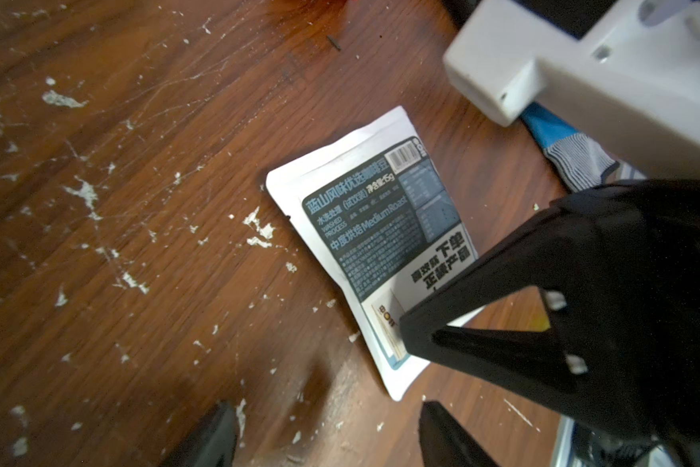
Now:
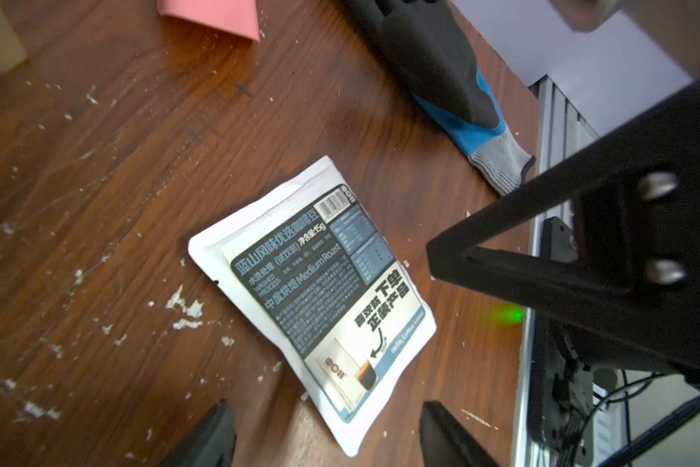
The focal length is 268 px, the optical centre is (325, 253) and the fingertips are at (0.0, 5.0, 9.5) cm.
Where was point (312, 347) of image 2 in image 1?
[369, 292]
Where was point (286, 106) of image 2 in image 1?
[370, 66]
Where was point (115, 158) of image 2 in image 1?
[218, 83]
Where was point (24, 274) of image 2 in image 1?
[136, 165]
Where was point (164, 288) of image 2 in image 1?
[243, 206]
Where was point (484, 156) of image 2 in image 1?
[561, 151]
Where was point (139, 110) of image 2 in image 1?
[242, 45]
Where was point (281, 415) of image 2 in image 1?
[330, 349]
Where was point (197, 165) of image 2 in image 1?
[284, 103]
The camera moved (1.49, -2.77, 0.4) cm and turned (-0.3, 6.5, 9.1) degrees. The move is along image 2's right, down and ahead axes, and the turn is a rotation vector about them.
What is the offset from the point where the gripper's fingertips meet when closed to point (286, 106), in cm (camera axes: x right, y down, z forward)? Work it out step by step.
In image 1: (370, 66)
Lens distortion: small
Corrected for the turn = (370, 66) rotated by (0.3, -6.5, -9.1) degrees = (309, 63)
Shift in y = 63 - 106 = -43 px
Pixels from centre = 63 - 253 = -190 px
Depth = (focal length * move down - pixels from centre * move ahead) / shift = (268 * (-2.77) - (-190) * 0.4) / (-43) = (-742.36 - (-76)) / (-43) = -666.36 / (-43) = 15.5 cm
Right of the camera ~ -2.3 cm
Down from the camera ~ -7.9 cm
Offset = (right, down, depth) - fingertips = (-2.3, -7.9, 15.5) - (0.0, 5.0, 9.5) = (-2.3, -12.9, 6.0) cm
Would the fingertips close on that exact spot? no
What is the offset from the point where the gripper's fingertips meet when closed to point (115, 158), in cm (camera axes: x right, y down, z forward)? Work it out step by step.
In image 1: (218, 83)
Lens distortion: small, but non-square pixels can throw off triangulation
Estimated depth ~ 11.7 cm
Right of the camera ~ -9.2 cm
Down from the camera ~ -3.9 cm
Offset = (right, down, depth) - fingertips = (-9.2, -3.9, 11.7) - (0.0, 5.0, 9.5) = (-9.2, -8.9, 2.2) cm
Would the fingertips close on that exact spot? no
